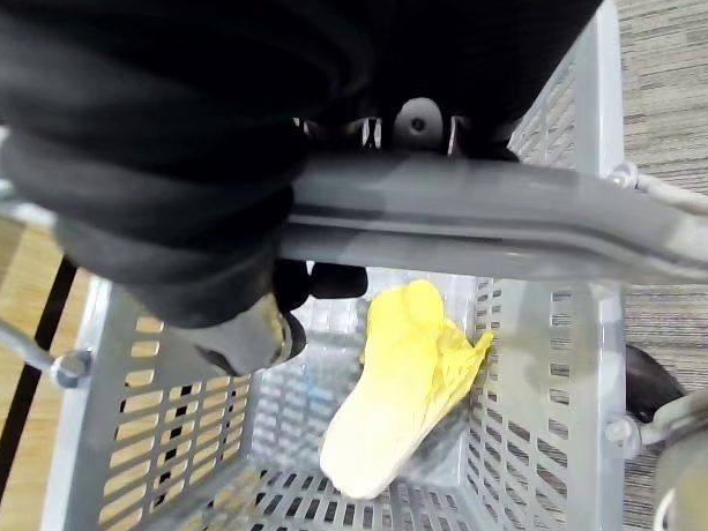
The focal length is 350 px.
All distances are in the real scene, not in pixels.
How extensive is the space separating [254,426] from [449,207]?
13.44 inches

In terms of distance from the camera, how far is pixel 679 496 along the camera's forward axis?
104 mm

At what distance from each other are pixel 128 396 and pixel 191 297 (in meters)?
0.171

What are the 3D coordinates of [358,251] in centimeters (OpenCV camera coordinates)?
(0.1, -0.3, 8.3)

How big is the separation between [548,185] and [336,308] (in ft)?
0.976

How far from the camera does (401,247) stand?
0.269 ft

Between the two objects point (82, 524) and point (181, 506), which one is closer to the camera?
point (82, 524)

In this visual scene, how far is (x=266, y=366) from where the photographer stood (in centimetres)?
9.5

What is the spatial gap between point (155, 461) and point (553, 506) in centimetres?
22.9

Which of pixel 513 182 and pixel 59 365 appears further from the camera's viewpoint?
pixel 59 365

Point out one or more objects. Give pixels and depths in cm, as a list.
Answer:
- grey basket [136,450]: 19.9 cm

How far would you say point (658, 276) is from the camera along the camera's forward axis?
80 millimetres

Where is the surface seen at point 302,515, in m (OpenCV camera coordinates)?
(-0.039, 0.187, 0.254)

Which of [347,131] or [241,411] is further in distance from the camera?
[241,411]

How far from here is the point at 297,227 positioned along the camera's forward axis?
80mm

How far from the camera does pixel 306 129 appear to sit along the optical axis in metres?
0.093

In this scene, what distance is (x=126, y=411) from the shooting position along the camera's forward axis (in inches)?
7.58

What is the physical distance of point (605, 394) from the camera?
0.149 m
